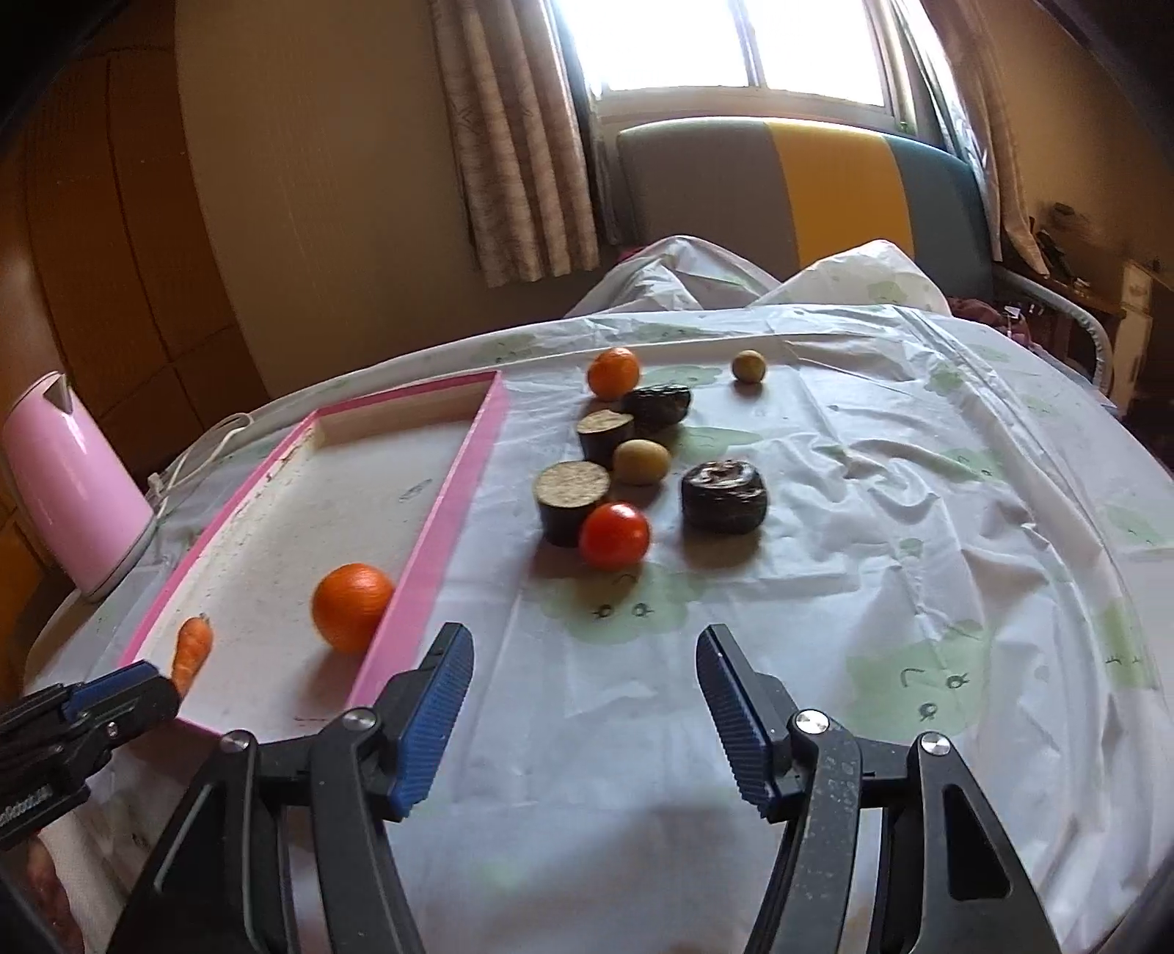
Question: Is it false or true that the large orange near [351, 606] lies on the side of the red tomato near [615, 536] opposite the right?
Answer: True

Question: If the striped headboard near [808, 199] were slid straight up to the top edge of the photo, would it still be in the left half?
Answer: No

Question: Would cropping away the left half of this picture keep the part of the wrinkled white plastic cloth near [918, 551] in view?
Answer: Yes

